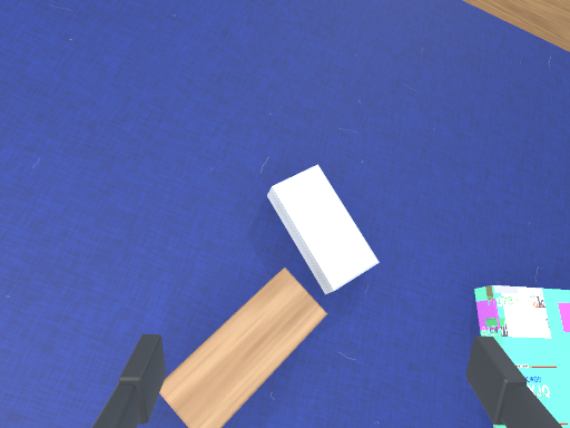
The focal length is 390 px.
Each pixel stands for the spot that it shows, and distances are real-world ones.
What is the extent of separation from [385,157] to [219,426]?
0.24 m

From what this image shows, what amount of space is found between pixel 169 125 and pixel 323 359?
0.677 feet

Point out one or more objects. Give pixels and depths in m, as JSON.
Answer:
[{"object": "block", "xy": [242, 353], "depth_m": 0.227}]

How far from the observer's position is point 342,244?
27.9 cm

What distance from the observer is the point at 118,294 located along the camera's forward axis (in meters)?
0.25

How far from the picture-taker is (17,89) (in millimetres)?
282

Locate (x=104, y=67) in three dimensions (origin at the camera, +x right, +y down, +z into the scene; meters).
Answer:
(-0.140, -0.113, 0.303)

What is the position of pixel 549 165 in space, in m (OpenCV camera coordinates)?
(0.257, -0.047, 0.381)

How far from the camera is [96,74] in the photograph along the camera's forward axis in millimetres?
300

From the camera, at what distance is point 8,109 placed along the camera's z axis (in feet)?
0.91

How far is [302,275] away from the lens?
0.942 ft

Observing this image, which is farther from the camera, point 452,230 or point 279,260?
point 452,230

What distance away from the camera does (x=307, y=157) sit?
0.32 meters

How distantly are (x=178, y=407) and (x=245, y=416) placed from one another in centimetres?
5.6

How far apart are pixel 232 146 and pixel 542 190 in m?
0.29

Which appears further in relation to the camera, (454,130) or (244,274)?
(454,130)

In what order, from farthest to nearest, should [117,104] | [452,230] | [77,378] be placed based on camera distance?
[452,230] > [117,104] > [77,378]

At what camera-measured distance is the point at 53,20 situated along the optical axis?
1.005 ft
